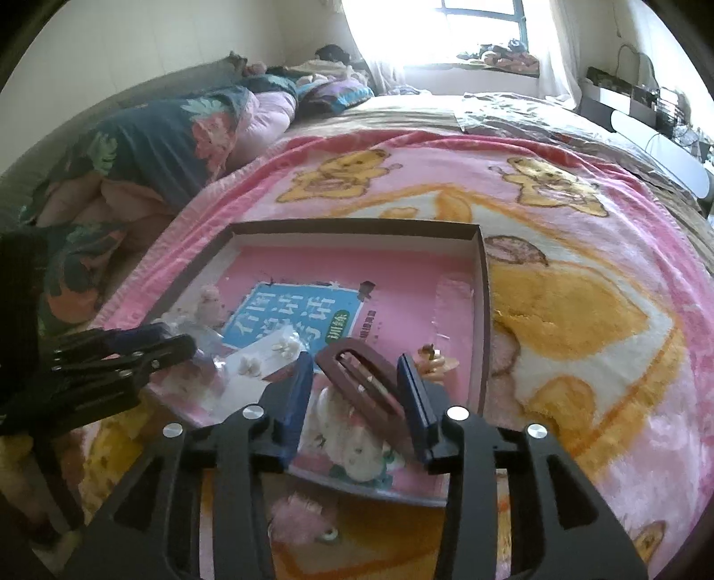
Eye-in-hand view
closer to viewer the spot at (528, 249) vs the brown hair clip at (361, 388) ... the brown hair clip at (361, 388)
the spot at (260, 445) camera distance ... 6.7 cm
range to the spot at (363, 68) ... 180.1 cm
